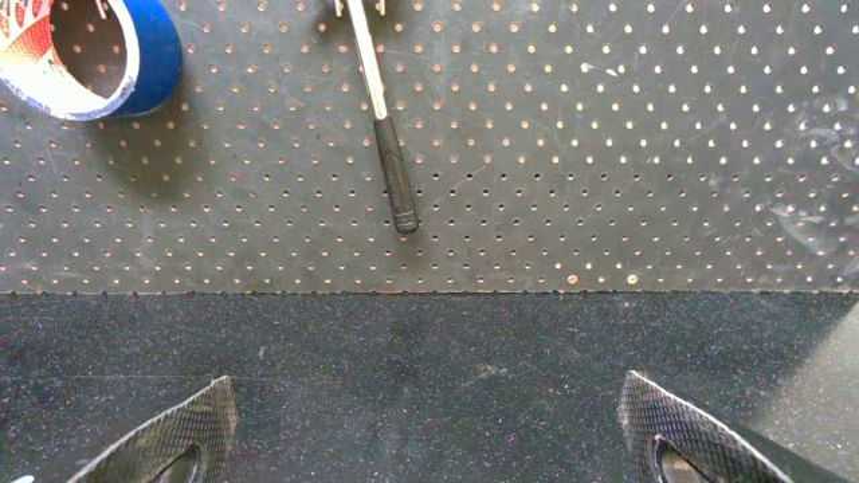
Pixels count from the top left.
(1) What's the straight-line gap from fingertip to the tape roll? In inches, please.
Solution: 13.5
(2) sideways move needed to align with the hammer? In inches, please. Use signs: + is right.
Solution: -1.0
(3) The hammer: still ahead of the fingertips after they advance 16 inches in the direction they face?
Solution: Nope.
